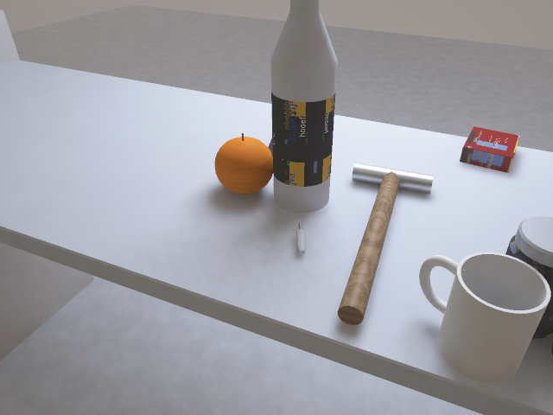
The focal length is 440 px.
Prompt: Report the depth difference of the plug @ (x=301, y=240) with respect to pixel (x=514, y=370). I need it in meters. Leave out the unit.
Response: 0.147

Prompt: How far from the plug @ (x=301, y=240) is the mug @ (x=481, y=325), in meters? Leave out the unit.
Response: 0.225

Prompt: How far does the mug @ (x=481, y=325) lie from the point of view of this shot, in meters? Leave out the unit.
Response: 0.335

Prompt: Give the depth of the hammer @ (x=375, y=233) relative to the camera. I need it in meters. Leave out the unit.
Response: 0.496

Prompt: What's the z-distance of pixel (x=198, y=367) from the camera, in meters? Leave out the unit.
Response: 1.286

